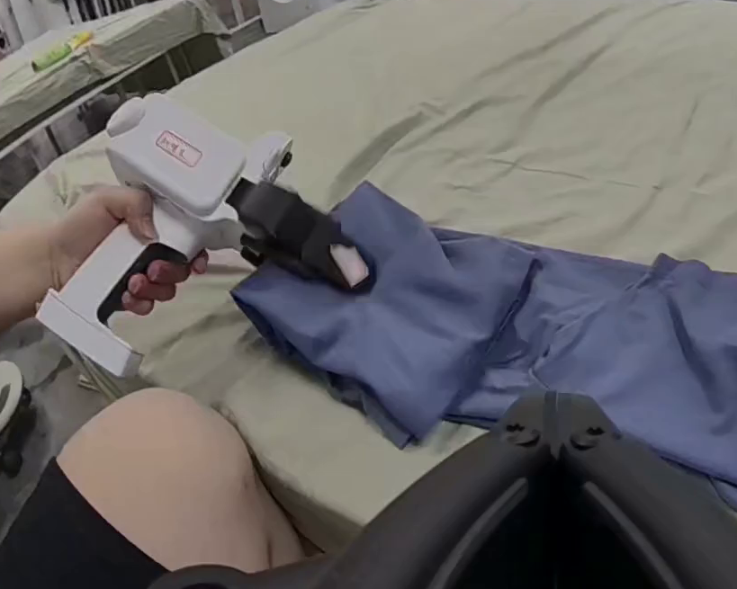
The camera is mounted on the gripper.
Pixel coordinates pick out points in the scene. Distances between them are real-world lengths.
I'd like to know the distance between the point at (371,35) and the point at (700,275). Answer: 92.2 centimeters or so.
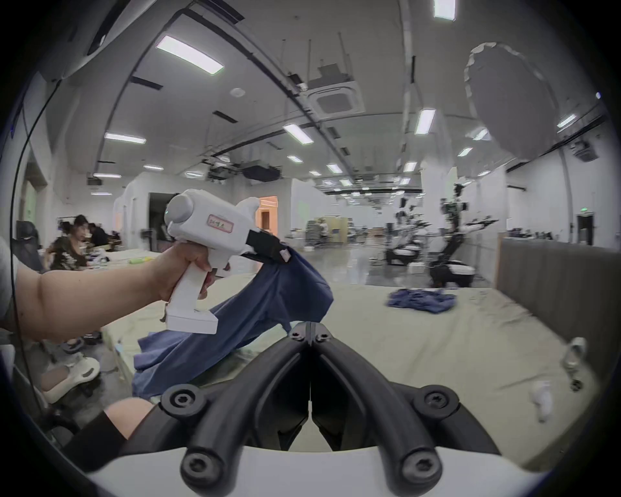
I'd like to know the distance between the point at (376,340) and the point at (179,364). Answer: 56.2 centimeters or so.
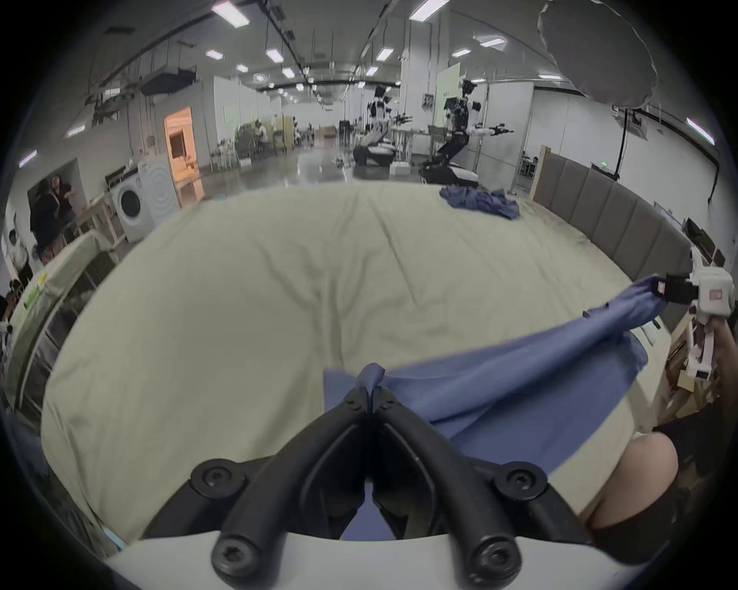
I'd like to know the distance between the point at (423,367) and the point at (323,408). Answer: 11.7 centimeters or so.
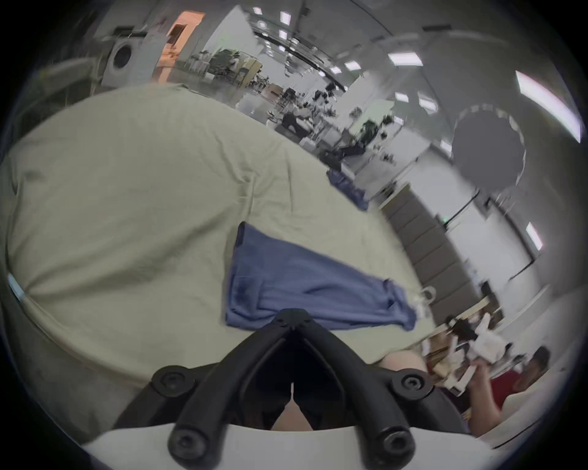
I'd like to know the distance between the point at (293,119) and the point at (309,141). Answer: 82.3 centimeters or so.
